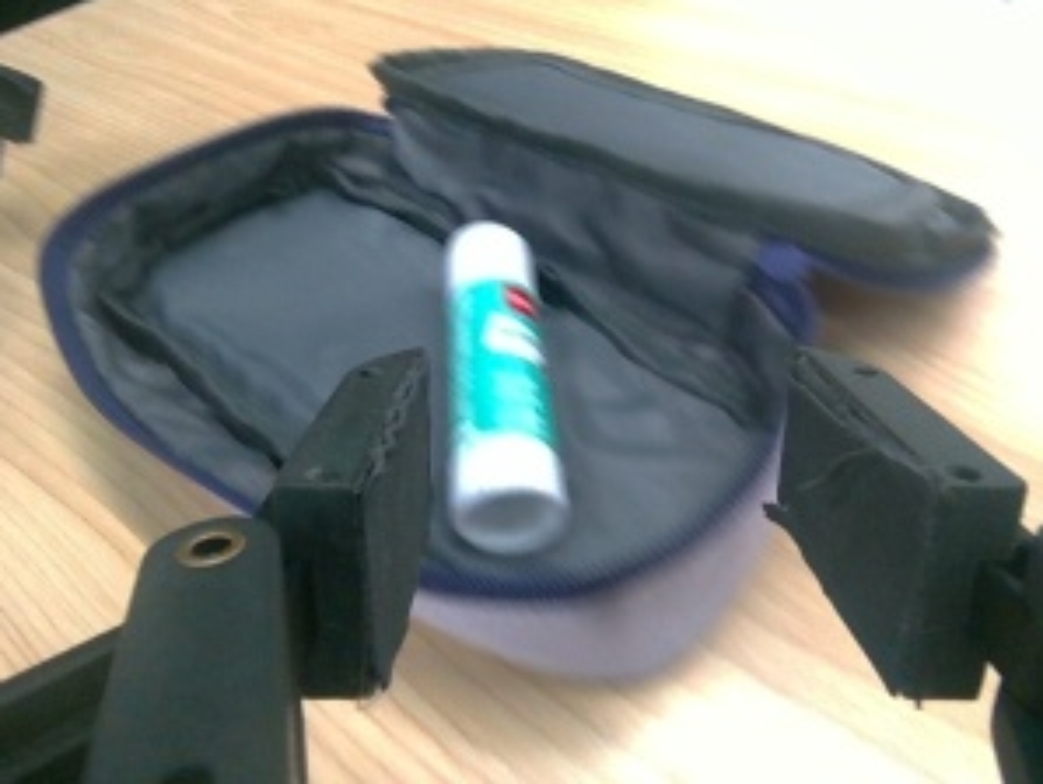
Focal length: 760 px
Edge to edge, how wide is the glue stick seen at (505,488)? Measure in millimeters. 23 millimeters
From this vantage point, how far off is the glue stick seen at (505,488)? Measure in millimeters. 164 millimeters
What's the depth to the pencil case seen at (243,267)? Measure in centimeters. 25.7 centimeters
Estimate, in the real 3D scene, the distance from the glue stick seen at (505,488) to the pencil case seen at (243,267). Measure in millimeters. 144 millimeters
